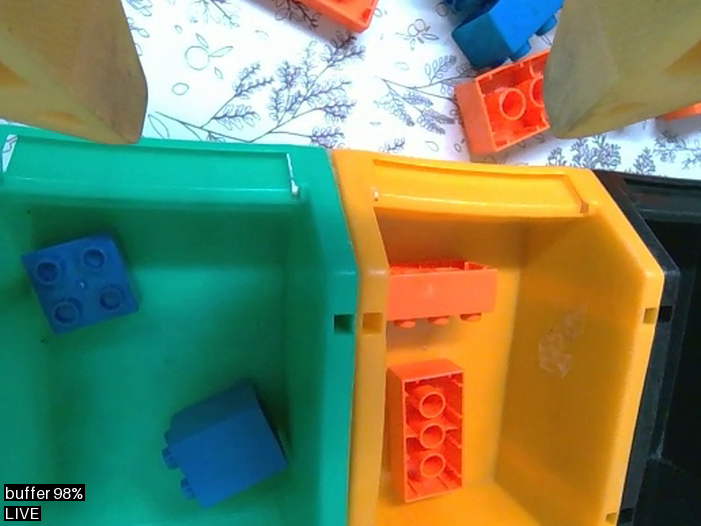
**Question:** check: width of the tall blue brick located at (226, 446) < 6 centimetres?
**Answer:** yes

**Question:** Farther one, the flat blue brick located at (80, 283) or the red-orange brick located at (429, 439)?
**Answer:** the red-orange brick

